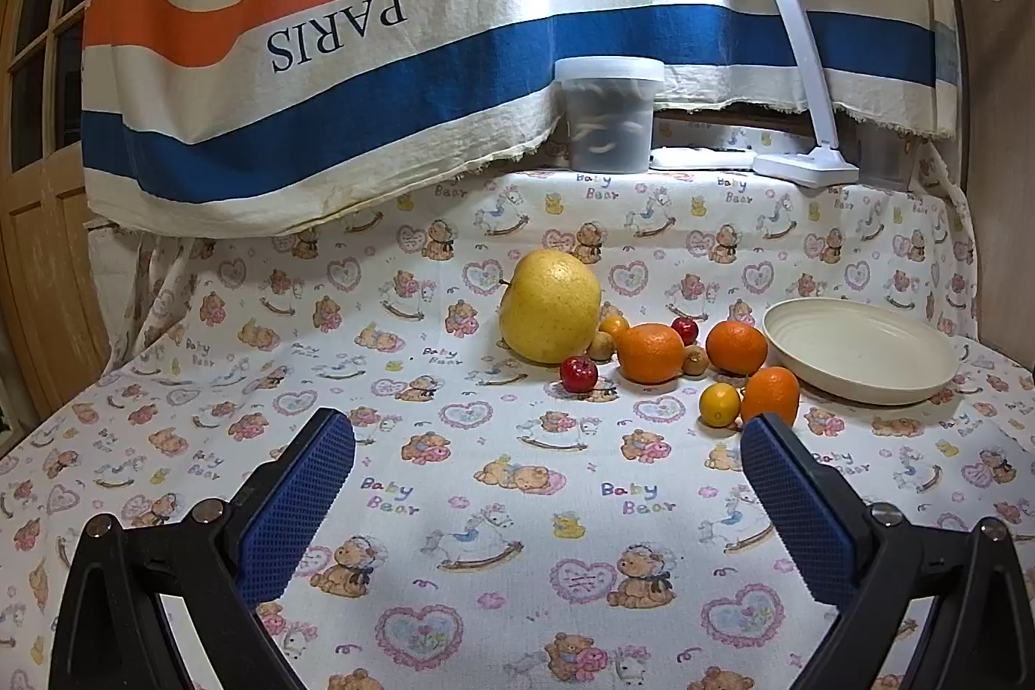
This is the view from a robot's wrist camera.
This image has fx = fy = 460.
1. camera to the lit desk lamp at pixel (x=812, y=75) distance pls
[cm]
Approx. 39.2 centimetres
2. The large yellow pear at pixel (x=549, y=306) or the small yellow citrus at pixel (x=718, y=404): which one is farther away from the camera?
The large yellow pear
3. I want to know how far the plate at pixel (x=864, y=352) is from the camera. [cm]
Approx. 34.4 centimetres
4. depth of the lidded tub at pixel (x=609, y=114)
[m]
Approx. 0.388 metres
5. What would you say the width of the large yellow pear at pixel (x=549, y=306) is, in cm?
Approx. 7.6 centimetres
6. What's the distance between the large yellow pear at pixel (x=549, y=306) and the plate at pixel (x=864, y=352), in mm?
Approx. 295 millimetres
